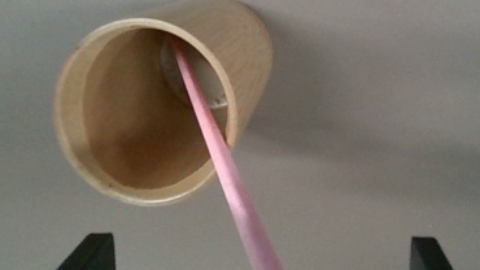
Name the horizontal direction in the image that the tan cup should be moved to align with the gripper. Right
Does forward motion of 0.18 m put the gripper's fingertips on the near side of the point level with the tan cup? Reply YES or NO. NO
